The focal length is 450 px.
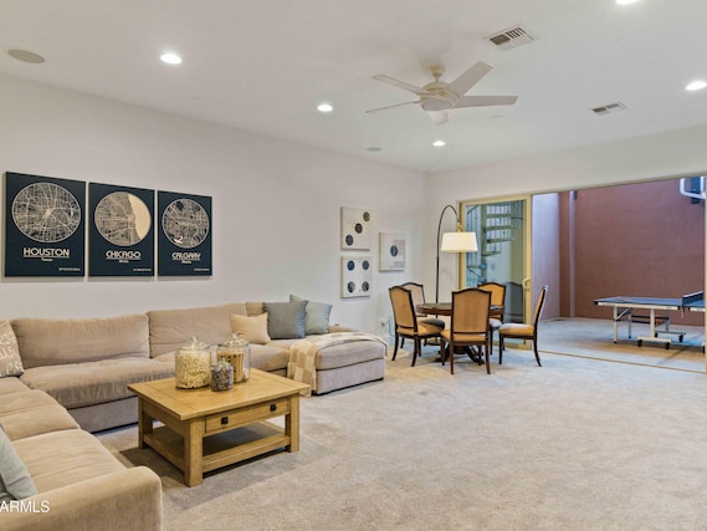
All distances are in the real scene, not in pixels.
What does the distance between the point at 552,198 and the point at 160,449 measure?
9748mm

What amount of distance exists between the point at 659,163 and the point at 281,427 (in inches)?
206

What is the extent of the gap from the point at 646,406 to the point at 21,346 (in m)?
5.17

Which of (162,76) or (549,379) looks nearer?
(162,76)

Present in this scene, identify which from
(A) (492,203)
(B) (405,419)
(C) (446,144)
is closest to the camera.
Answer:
(B) (405,419)

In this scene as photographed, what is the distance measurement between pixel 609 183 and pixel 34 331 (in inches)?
251

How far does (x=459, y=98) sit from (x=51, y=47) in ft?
10.1

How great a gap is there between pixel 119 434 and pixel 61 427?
3.36ft

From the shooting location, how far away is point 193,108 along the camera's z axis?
15.1ft

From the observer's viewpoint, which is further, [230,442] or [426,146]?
[426,146]

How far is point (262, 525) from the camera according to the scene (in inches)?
83.8

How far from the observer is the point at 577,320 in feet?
32.9

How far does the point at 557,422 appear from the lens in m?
3.49

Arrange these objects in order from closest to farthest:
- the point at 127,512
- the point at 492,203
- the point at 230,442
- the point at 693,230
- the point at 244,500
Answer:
the point at 127,512 → the point at 244,500 → the point at 230,442 → the point at 492,203 → the point at 693,230

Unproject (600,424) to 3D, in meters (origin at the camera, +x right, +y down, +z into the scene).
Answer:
(1.90, 1.22, 3.43)

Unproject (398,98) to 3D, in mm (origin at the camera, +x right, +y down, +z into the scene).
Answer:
(428, -1589, 4273)

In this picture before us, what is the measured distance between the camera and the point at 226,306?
487cm

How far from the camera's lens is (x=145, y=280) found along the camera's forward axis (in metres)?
4.54

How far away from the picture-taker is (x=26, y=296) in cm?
388

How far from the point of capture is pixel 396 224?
7.15 m

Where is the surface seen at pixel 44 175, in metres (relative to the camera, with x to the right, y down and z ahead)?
(-2.70, -0.78, 3.94)

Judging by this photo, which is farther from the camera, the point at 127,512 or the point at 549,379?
the point at 549,379

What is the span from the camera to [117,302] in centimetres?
436
